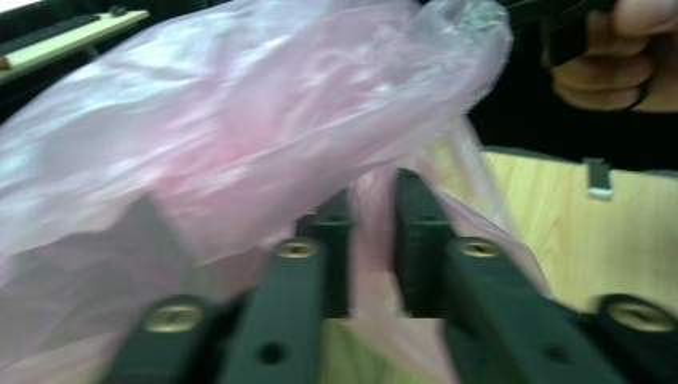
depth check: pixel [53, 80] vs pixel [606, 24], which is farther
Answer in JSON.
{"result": "pixel [53, 80]"}
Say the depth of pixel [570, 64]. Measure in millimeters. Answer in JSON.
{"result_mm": 176}
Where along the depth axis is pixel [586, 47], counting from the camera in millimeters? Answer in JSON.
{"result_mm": 160}
